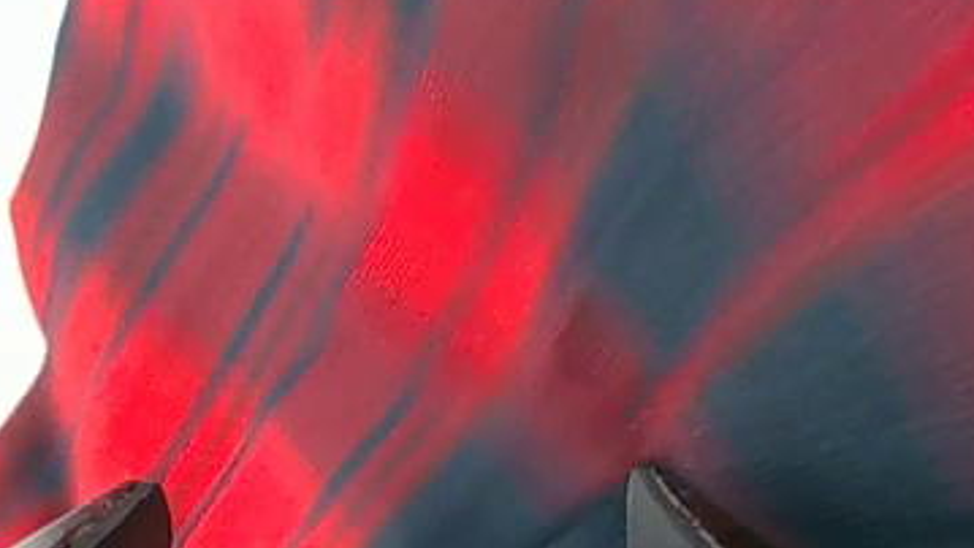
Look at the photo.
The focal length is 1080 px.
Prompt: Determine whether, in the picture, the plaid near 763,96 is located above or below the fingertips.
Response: above

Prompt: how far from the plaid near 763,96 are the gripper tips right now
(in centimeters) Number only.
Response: 7.1

